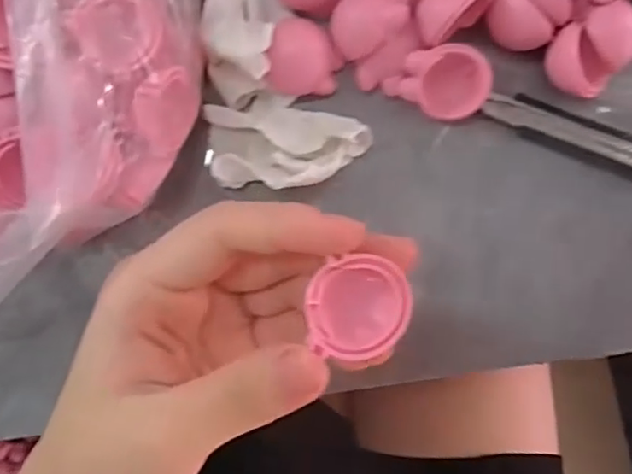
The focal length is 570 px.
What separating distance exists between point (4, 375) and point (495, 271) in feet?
0.656

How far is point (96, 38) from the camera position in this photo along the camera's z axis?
19.7cm

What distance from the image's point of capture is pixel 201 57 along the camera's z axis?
0.701 feet

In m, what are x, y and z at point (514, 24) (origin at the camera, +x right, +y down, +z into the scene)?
(0.075, -0.081, 0.209)

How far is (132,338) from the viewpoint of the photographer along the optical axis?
0.551ft

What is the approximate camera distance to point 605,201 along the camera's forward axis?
0.228 metres

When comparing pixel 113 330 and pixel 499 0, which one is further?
pixel 499 0

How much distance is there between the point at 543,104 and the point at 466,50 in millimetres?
42

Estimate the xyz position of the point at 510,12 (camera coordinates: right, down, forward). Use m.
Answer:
(0.073, -0.085, 0.207)

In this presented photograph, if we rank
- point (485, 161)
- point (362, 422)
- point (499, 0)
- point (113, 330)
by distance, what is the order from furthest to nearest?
point (362, 422)
point (485, 161)
point (499, 0)
point (113, 330)

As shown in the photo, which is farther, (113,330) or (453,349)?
(453,349)

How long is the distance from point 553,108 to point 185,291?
161 mm

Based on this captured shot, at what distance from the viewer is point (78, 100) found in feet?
0.581

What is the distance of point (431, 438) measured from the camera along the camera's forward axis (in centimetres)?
42.2

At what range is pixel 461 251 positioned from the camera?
231 mm

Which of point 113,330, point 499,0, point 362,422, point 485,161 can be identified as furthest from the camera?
point 362,422

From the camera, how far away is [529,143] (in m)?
0.227

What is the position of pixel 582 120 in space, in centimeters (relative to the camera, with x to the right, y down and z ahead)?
(10.8, -4.7, 22.6)

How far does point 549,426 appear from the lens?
0.425 meters

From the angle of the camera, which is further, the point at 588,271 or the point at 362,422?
the point at 362,422

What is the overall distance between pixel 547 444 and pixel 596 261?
24.3 centimetres

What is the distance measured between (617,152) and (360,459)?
0.947 ft

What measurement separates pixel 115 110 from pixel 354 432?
12.22 inches
